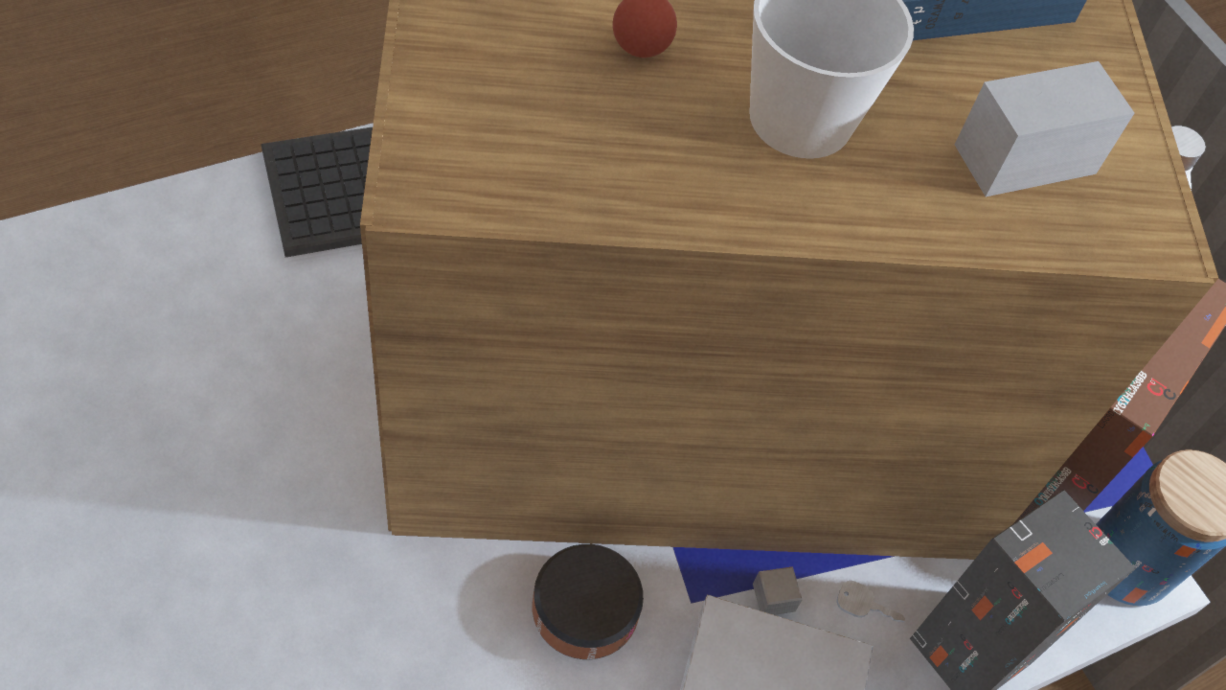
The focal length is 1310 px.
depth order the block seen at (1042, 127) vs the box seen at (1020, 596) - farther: box
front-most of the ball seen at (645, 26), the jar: ball
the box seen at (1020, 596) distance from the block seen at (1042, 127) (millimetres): 333
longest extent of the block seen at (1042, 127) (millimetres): 100
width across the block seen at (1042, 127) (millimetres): 68
